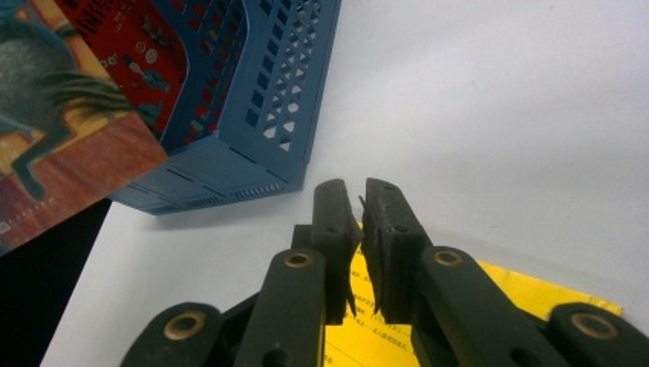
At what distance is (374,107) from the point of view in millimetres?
267

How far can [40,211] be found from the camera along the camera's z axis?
0.20m

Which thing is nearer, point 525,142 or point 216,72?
point 525,142

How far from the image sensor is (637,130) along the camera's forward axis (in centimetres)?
15.8

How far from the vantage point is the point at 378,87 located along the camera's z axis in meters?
0.27

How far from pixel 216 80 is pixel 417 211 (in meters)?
0.23

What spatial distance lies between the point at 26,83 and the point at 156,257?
240 millimetres

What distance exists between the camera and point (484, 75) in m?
0.22

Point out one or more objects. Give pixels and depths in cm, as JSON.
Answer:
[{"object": "yellow book", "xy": [538, 295], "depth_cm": 13.8}]

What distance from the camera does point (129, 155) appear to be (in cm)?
21.4

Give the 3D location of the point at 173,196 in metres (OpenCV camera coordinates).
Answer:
(-0.152, 0.013, 0.335)

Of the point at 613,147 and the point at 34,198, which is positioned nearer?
the point at 613,147

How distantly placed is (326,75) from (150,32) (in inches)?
7.38

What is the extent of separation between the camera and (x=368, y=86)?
0.28 metres

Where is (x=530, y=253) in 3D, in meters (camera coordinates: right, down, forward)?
(0.102, 0.034, 0.164)

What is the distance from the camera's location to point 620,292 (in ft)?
0.46

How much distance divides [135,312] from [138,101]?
0.739 feet

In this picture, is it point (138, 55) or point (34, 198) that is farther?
point (138, 55)
